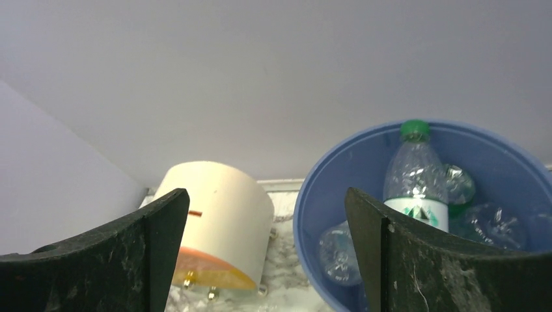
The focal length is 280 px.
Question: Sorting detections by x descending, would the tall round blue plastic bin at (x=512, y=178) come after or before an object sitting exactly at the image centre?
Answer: before

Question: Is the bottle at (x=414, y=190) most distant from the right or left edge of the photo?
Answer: left

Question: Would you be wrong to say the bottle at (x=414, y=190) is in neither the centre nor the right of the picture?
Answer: yes

